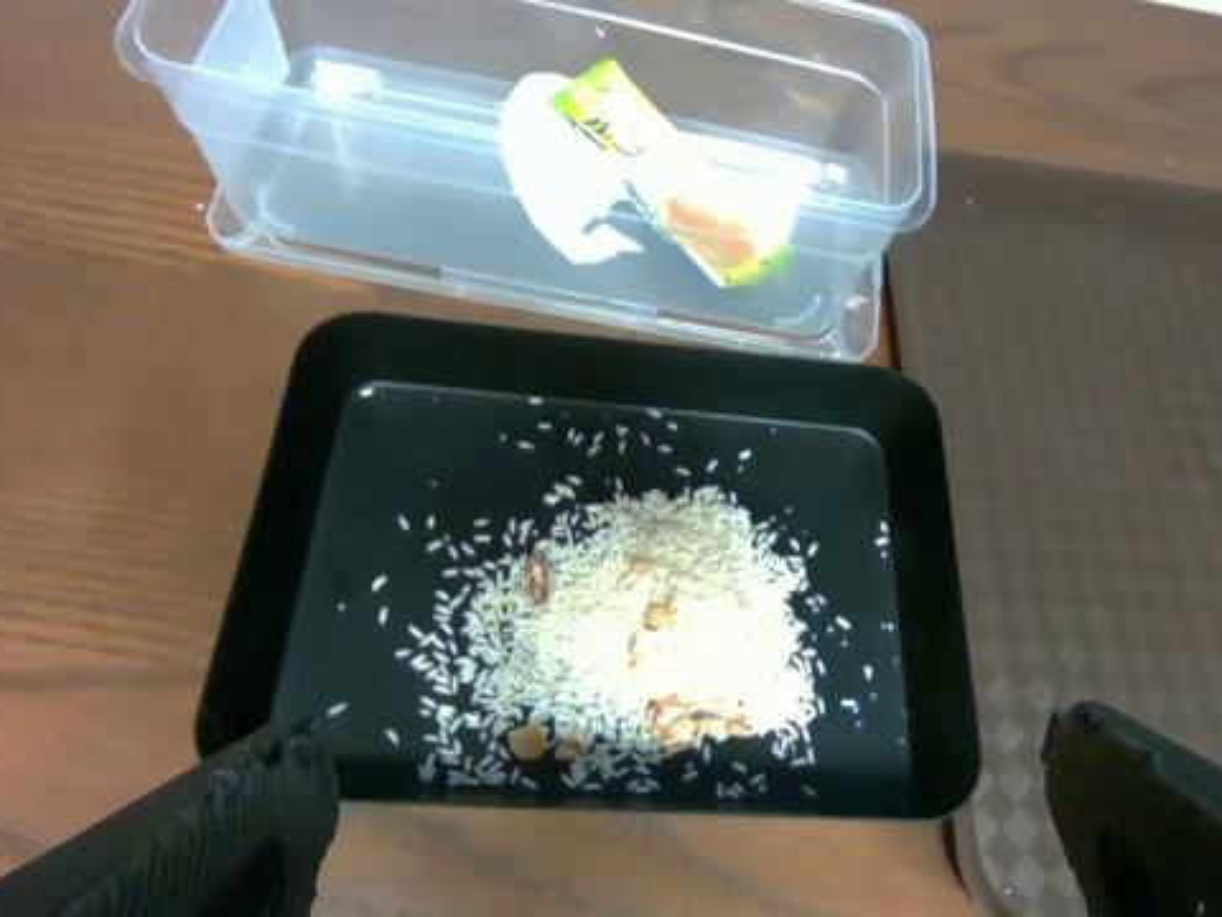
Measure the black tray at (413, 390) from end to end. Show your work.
True size ≈ 27.2 cm
Endpoints: (249, 544), (960, 619)
Size in the image = sqrt((960 - 249)^2 + (619 - 544)^2) = 715 px
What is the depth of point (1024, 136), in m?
0.51
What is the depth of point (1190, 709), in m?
0.36
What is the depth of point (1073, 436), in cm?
41.6
